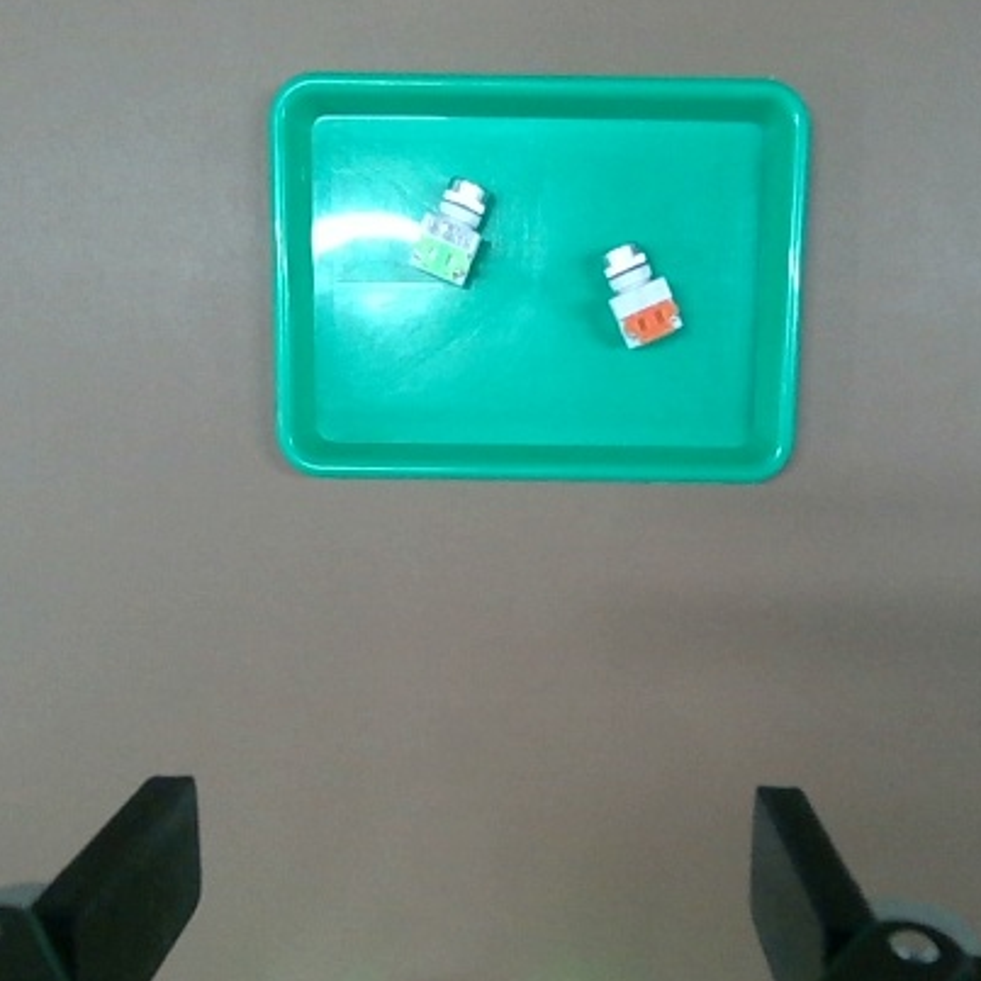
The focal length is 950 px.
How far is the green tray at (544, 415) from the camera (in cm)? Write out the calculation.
Actual size ≈ 33.7 cm
Opposite edges: (274, 275), (802, 281)
Size in the image = sqrt((802 - 274)^2 + (281 - 275)^2) = 528 px
Distance from the camera = focal length * actual size / size in the image = 950 * 33.7 / 528 = 60.6 cm
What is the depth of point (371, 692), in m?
0.67
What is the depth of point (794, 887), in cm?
12.5
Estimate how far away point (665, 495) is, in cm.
64.7
